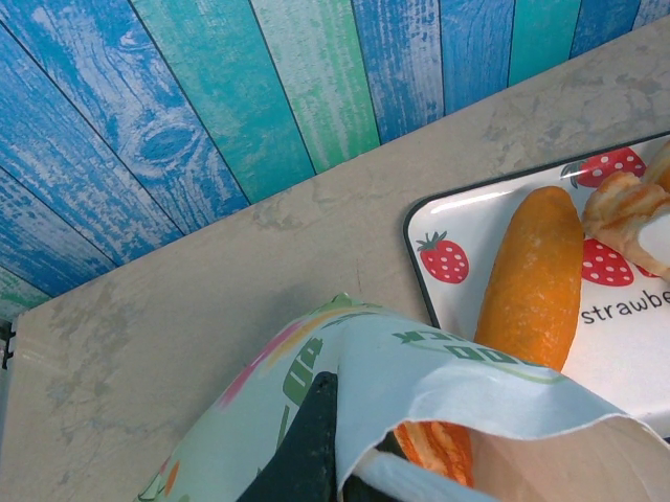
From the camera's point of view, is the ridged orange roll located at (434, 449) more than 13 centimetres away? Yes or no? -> yes
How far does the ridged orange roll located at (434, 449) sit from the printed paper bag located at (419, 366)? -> 14 centimetres
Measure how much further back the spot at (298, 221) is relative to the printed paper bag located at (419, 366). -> 40 centimetres
